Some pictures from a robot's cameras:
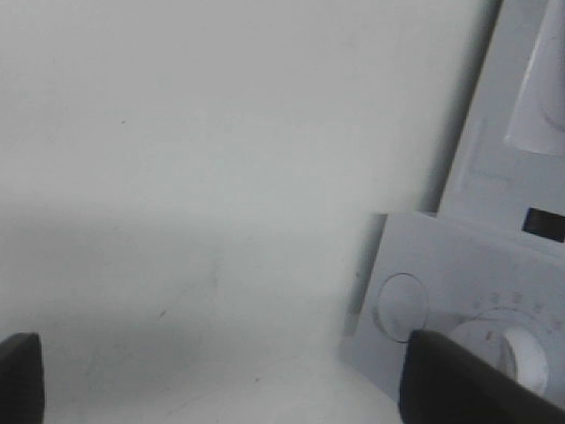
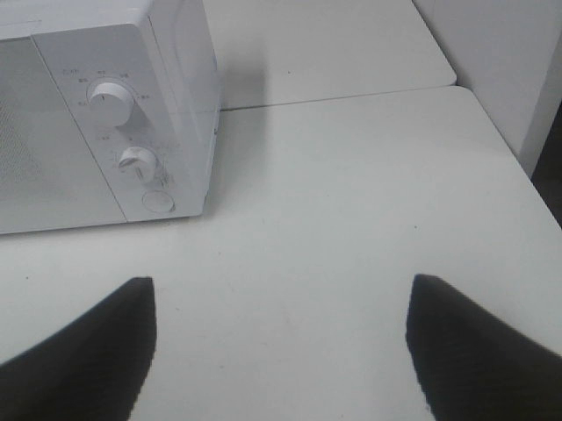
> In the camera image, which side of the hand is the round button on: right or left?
left
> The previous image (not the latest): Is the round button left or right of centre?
right
